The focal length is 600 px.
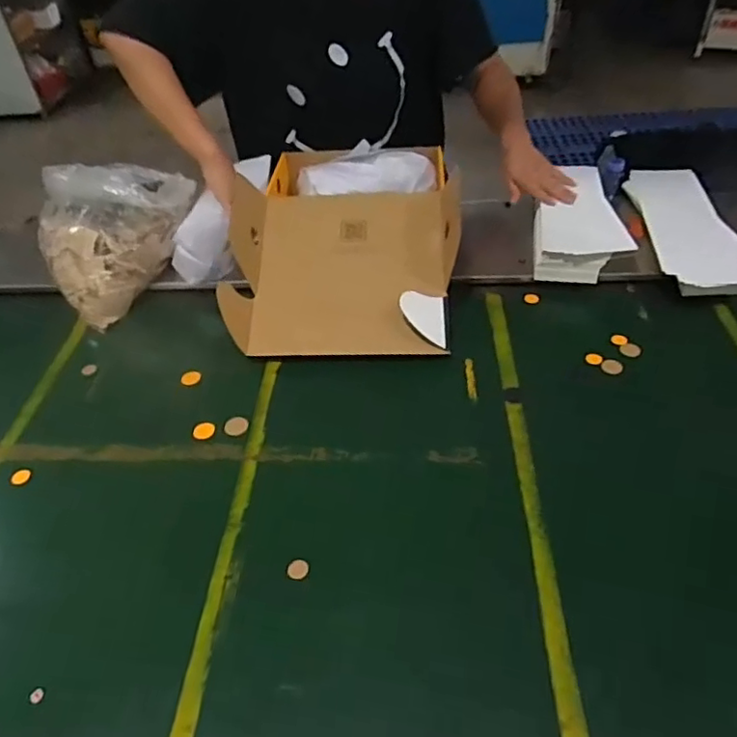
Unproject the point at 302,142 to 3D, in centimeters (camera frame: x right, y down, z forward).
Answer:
(-13.2, -45.3, 120.2)

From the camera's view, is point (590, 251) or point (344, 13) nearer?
point (590, 251)

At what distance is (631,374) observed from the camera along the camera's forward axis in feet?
2.79

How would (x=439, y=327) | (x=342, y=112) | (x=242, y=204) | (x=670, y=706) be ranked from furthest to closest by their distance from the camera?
1. (x=342, y=112)
2. (x=242, y=204)
3. (x=439, y=327)
4. (x=670, y=706)

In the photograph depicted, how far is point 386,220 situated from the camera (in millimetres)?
1001

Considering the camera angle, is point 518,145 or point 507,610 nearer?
point 507,610

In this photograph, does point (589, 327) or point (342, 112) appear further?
point (342, 112)

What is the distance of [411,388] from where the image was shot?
34.90 inches

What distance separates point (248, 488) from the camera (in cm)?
75.3

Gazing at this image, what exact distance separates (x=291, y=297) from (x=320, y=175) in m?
0.34

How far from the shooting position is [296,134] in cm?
119.7

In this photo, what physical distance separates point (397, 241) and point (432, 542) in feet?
1.57

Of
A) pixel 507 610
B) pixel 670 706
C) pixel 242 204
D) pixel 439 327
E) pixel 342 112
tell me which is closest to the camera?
pixel 670 706

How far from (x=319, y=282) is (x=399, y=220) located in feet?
0.57

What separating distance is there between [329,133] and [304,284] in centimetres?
39.9

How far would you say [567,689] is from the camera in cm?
55.4

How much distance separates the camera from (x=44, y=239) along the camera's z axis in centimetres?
101.3

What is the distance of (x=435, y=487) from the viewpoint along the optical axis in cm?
81.0

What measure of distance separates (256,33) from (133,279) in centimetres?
51.0

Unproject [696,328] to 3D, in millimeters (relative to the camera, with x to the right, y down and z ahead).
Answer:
(501, -61, 915)

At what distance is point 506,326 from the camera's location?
963mm

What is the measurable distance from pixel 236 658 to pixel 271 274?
22.79 inches

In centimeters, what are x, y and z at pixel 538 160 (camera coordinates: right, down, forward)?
(31.2, -38.1, 110.1)
